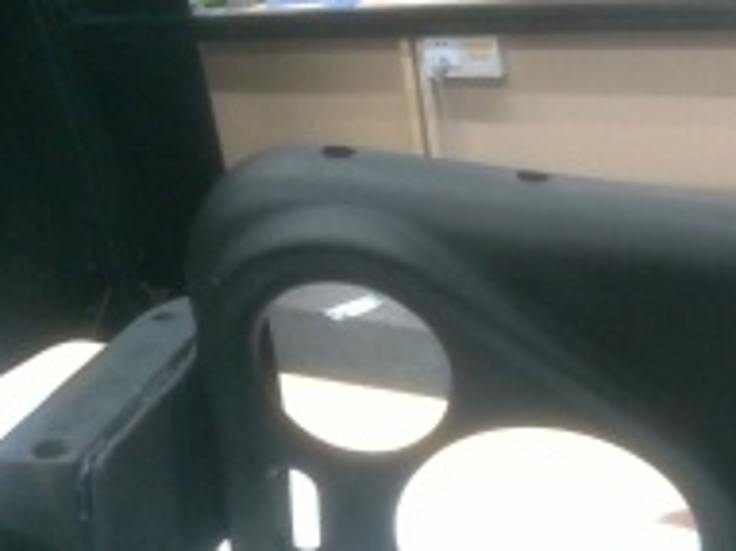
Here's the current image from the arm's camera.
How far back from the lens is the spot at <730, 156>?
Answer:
Around 1.52m.
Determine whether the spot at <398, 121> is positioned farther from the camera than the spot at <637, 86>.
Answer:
Yes.
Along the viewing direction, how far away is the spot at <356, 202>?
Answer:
Around 0.08m.
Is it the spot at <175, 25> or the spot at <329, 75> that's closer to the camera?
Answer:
The spot at <175, 25>.
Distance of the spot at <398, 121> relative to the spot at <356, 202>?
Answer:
Around 1.81m.
